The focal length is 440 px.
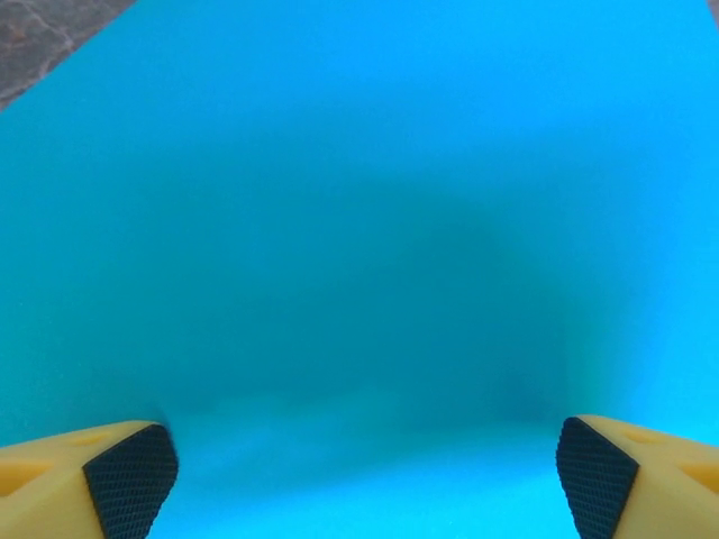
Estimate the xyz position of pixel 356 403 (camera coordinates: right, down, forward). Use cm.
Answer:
(0.1, 2.7, 9.1)

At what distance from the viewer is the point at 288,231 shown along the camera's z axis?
0.081 metres

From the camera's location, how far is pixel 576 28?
0.076 m

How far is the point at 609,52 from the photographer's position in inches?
3.06

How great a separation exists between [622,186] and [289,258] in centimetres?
6.5

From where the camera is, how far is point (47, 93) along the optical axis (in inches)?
2.83

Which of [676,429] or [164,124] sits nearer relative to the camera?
[164,124]

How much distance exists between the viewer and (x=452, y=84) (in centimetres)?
7.7

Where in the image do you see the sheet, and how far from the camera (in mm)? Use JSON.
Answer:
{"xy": [360, 225], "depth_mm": 81}

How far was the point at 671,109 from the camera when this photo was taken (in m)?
0.081

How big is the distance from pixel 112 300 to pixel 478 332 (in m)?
0.070

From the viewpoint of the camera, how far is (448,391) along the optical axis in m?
0.092

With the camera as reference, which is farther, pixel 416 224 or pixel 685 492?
pixel 416 224

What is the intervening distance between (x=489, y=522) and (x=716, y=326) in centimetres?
6.6

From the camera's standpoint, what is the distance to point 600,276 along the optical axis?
88mm

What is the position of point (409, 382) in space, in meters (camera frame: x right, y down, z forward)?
(0.011, 0.023, 0.090)

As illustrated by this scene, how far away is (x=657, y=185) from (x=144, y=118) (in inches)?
3.73
